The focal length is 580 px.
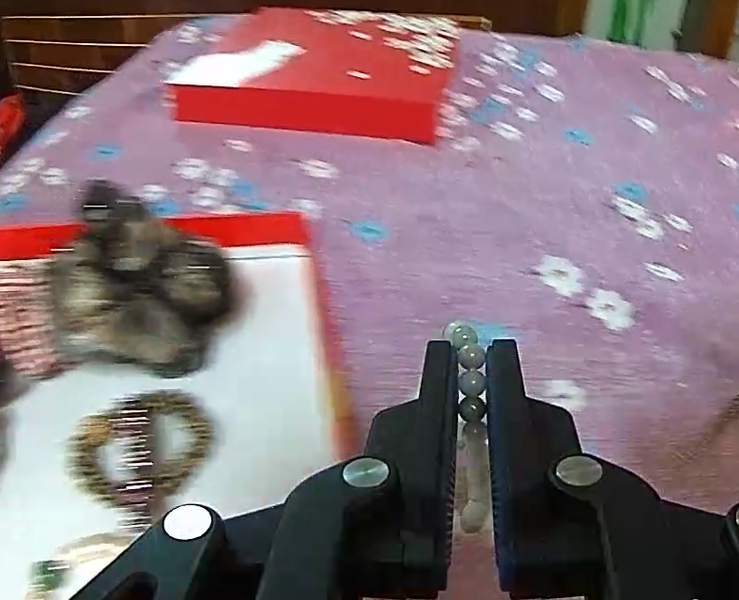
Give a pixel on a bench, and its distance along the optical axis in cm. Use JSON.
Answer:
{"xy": [665, 181], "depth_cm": 40.7}

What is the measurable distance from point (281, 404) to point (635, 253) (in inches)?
9.40

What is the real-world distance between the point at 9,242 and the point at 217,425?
181 millimetres

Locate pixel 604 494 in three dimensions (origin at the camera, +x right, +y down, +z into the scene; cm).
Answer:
(3.2, 2.9, 7.4)

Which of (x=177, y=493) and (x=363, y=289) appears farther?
(x=363, y=289)

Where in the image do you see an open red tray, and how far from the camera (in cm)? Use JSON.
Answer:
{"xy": [317, 322], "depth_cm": 29.6}

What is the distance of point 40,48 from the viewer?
37.09 inches

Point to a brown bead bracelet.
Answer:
(139, 444)

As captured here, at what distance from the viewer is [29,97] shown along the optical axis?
104.0cm

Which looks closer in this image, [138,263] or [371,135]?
[138,263]

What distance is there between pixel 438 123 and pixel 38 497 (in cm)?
40.5

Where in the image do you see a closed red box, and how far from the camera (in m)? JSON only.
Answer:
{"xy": [317, 78], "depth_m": 0.457}

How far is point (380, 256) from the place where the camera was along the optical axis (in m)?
0.34

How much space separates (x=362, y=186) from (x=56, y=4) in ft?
2.88

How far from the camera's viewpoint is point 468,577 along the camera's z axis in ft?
0.67

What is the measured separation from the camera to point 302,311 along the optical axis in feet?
0.99

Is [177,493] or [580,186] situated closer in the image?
[177,493]

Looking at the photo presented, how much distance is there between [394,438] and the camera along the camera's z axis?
0.10 meters

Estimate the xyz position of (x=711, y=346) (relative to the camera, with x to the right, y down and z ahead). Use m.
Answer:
(0.186, 0.032, 0.280)

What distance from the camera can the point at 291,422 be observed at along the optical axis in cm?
25.3

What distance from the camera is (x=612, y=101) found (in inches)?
20.23
